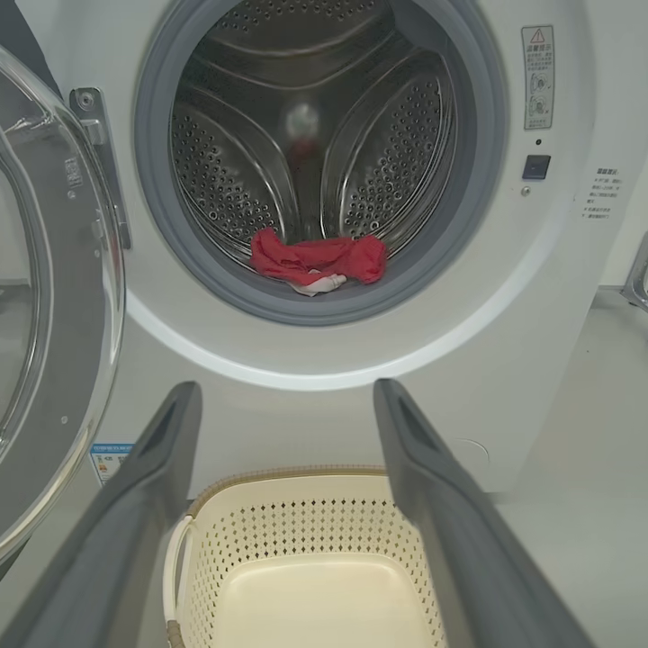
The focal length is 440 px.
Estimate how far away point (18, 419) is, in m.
0.27
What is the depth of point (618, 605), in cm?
47.6
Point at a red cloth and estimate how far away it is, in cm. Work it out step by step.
Position in the image: (346, 257)
Edge pixels: (252, 254), (385, 263)
Apparent size = √((385 - 252)² + (263 - 254)²) = 133 px
Real size ≈ 14.6 cm
Depth = focal length · real size / apparent size = 440 · 14.6 / 133 = 48.3 cm
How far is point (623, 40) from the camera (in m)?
0.31
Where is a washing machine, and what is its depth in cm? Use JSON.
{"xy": [22, 158], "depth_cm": 24.1}
